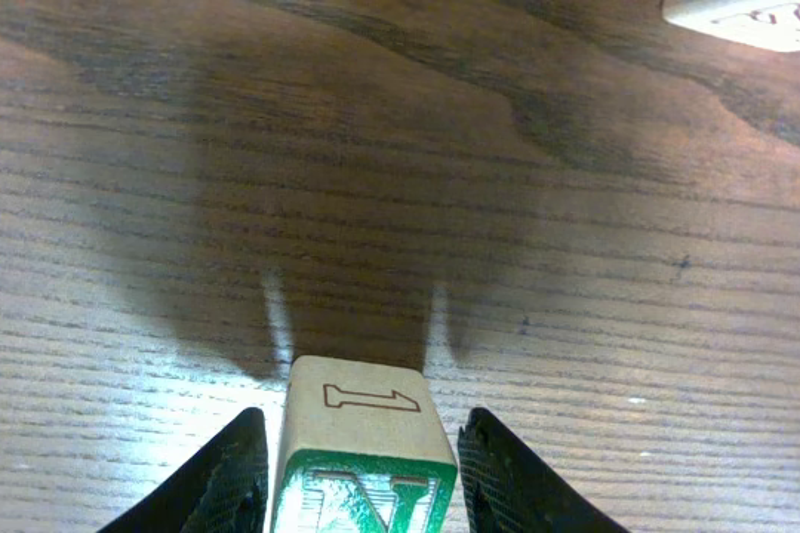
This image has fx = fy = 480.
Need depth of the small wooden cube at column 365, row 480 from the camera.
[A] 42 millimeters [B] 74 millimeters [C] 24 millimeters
B
